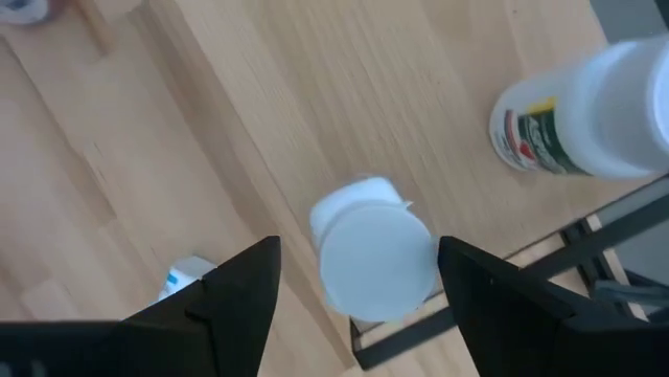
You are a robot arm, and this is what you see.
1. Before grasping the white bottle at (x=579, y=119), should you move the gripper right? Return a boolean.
True
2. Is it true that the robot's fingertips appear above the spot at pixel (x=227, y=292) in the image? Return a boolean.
True
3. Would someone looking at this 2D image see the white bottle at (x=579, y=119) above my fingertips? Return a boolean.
True
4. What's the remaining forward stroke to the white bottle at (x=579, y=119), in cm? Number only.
2.6
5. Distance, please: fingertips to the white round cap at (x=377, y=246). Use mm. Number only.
5
